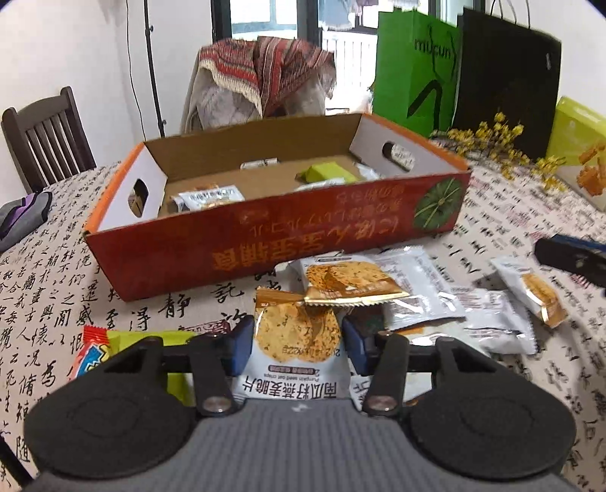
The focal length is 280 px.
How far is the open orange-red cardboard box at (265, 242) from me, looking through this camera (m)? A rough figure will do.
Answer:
0.21
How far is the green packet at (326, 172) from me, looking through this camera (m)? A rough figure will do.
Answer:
0.32
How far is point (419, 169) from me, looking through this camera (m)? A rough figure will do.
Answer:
0.30
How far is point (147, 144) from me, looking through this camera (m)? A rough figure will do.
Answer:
0.33
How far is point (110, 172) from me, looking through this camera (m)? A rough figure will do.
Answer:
0.44
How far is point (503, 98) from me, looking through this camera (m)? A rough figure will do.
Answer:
0.43
